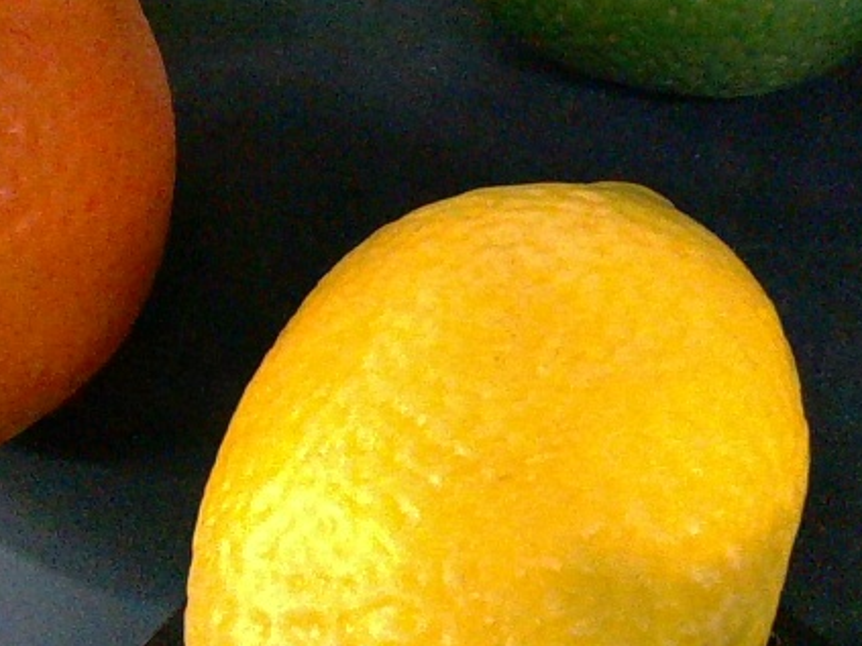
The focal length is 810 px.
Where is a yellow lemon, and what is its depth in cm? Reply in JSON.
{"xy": [506, 563], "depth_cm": 6.4}
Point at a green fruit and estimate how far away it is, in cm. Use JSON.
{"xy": [708, 5], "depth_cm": 9.5}
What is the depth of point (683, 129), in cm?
13.5
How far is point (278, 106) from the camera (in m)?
0.146
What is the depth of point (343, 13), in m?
0.149
